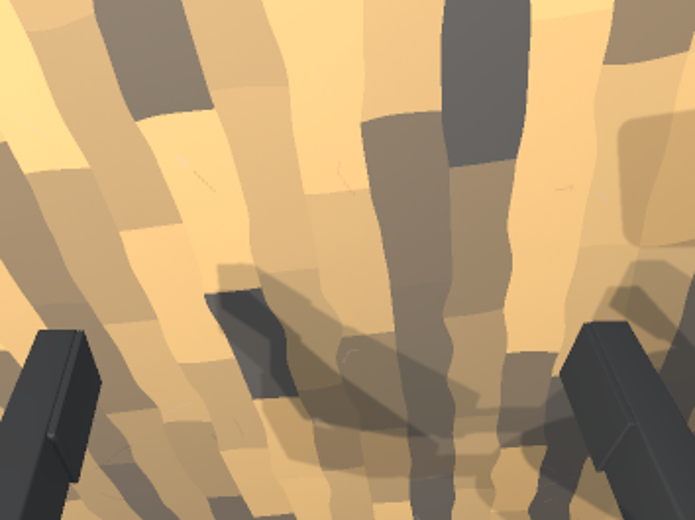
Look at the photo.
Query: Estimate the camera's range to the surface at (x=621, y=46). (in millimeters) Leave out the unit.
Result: 139
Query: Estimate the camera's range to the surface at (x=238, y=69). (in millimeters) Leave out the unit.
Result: 136
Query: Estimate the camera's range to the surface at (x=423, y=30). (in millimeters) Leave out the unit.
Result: 133
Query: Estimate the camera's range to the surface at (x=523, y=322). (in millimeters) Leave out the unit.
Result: 203
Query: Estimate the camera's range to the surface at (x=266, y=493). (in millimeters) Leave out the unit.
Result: 274
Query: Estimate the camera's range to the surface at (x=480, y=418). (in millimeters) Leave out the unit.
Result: 241
